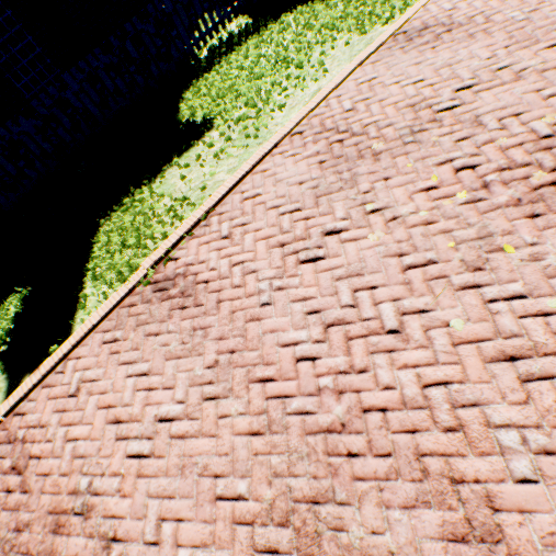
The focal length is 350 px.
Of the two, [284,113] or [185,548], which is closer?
[185,548]

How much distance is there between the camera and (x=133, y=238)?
524 cm

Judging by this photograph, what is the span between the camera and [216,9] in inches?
332

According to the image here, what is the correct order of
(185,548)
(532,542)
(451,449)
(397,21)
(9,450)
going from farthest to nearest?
(397,21) > (9,450) > (185,548) > (451,449) > (532,542)

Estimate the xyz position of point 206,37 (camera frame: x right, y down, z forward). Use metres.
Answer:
(-1.80, -5.94, 9.16)

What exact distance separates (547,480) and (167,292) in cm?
398

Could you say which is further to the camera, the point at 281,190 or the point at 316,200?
the point at 281,190

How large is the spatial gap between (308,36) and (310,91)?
210 centimetres

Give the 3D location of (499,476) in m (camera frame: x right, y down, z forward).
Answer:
(1.44, 1.30, 2.26)

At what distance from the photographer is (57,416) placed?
151 inches

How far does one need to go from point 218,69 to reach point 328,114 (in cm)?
378

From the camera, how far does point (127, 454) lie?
3252 millimetres

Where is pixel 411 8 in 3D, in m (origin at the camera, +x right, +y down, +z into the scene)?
(2.30, -4.64, 6.56)

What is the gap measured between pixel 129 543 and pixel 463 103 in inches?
231

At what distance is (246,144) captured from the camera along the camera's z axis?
5.93 meters

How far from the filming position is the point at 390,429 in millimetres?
2634

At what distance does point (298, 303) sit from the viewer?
3.62 m

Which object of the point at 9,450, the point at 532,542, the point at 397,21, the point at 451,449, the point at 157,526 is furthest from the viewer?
the point at 397,21

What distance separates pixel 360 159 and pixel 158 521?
447cm

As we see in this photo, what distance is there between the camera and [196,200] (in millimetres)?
5434

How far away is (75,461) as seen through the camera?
3409mm

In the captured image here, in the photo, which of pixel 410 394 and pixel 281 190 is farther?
pixel 281 190

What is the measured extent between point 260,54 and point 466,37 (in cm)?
384
